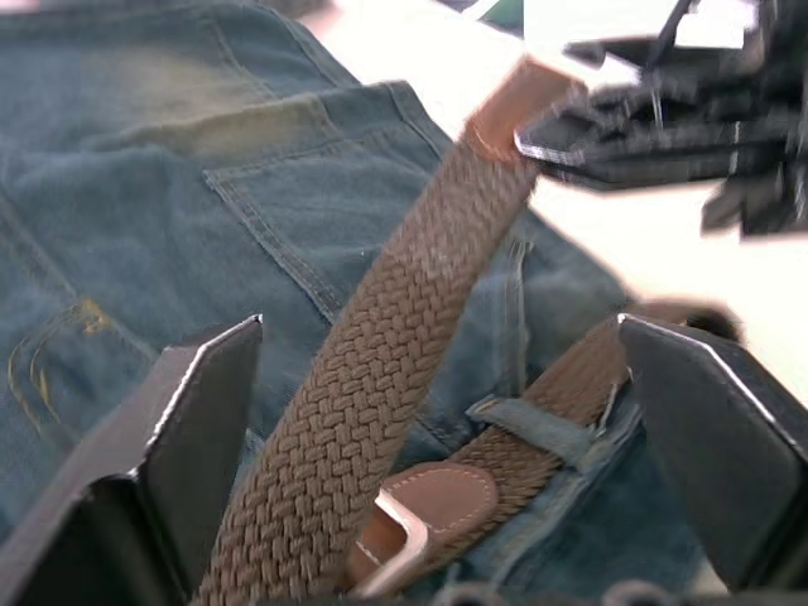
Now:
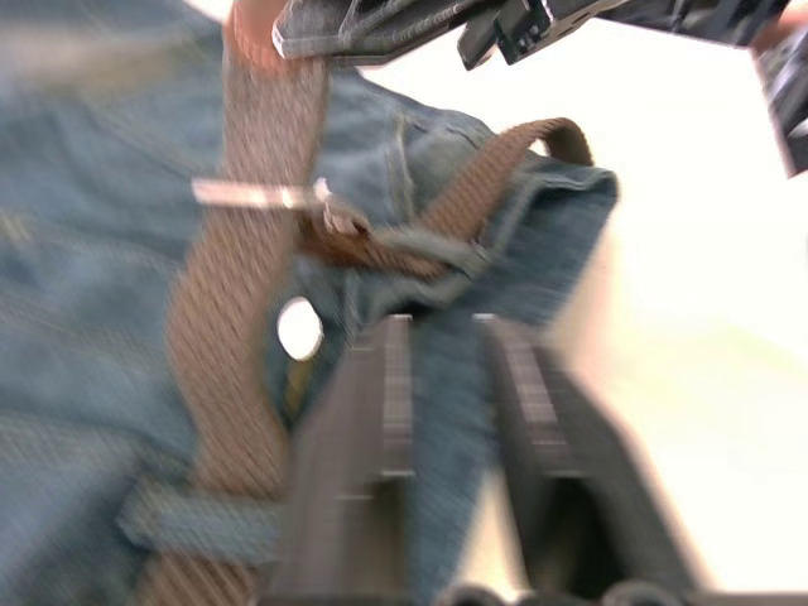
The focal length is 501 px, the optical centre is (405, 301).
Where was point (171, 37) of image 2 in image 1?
[301, 88]
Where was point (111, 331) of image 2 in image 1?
hidden
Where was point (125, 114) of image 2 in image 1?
[236, 178]
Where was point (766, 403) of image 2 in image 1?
out of view
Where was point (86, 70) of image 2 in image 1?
[209, 114]
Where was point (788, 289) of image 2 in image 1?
out of view
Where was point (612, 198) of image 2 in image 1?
hidden
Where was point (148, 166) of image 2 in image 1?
[246, 252]
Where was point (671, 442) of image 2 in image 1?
out of view
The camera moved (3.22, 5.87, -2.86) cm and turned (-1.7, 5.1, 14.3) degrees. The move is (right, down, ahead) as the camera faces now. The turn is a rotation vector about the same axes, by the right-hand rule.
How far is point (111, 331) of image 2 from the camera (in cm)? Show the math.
Same point in image 1: hidden, so can't triangulate
Estimated depth ≈ 16.8 cm
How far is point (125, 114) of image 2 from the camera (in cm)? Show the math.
Same point in image 1: (236, 178)
Lens distortion: small
Without the rotation = (236, 178) rotated by (1.7, -5.1, -14.3) degrees = (155, 211)
Parallax in y = 211 - 114 = 97 px
Pixels from centre = 211 - 301 = -90 px
Depth = (focal length · move down - pixels from centre · move ahead) / parallax = (501 · 5.87 - (-90) · (-2.86)) / 97 = (2940.87 - 257.4) / 97 = 2683.47 / 97 = 27.7 cm
